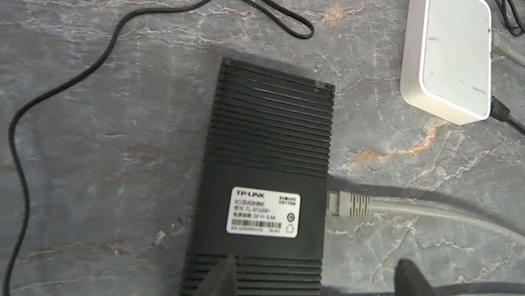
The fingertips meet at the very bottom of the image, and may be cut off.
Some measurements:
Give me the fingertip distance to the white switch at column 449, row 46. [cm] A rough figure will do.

21

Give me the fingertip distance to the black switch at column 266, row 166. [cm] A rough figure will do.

8

